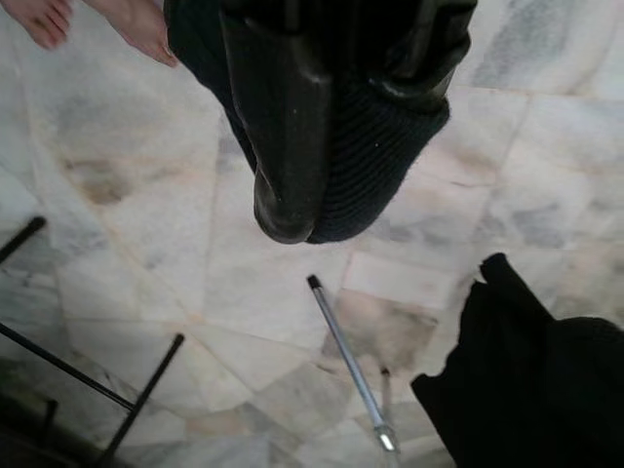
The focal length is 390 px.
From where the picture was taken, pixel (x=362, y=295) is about 97.4 centimeters away.
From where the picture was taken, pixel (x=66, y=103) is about 66.0 centimeters away.
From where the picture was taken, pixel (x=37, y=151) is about 69.7 centimeters away.
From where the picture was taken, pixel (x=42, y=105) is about 65.7 centimeters away.
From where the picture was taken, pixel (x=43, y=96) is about 65.0 centimeters away.
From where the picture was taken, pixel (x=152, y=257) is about 84.6 centimeters away.
